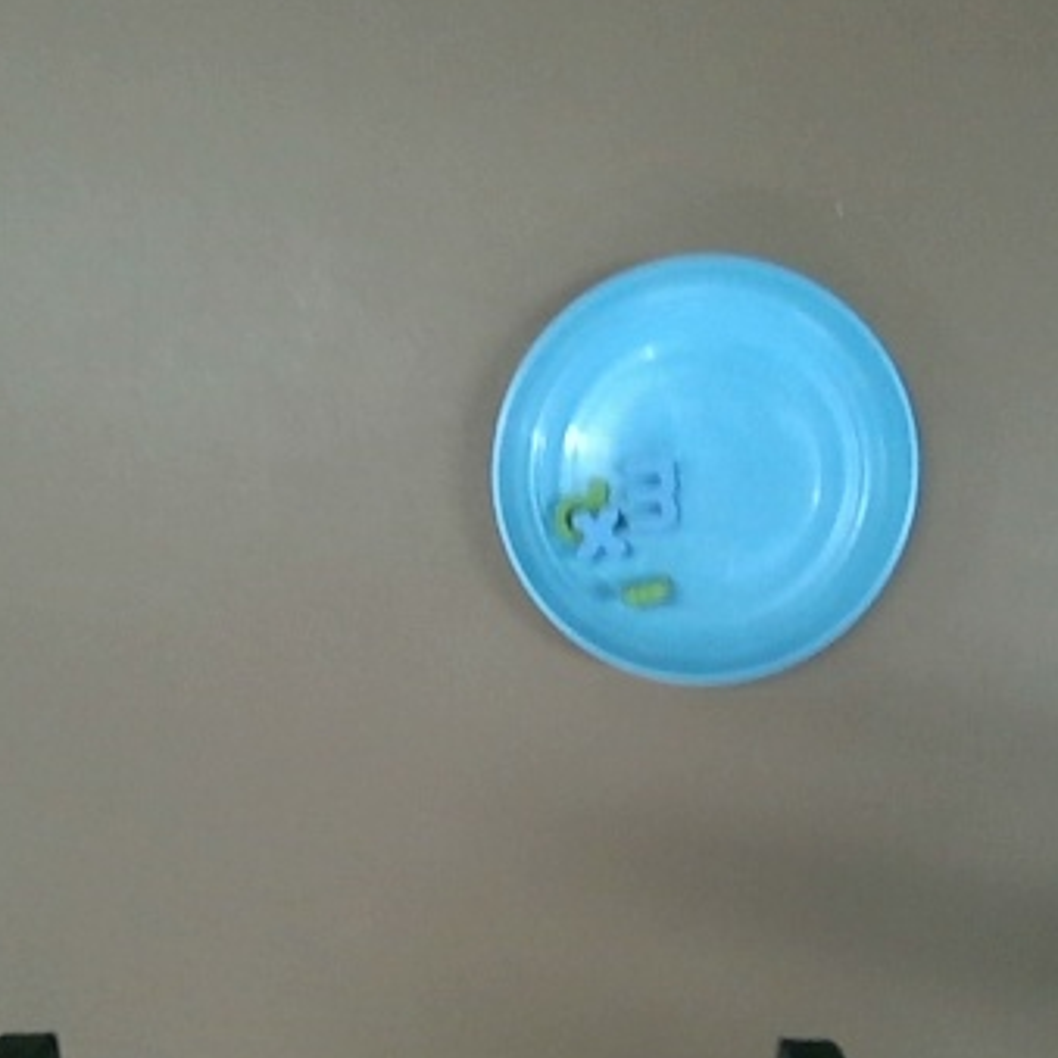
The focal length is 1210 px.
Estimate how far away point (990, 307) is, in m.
0.579
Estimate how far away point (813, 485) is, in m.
0.590
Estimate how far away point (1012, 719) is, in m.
0.604
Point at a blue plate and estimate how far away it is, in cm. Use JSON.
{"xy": [710, 450], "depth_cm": 59.2}
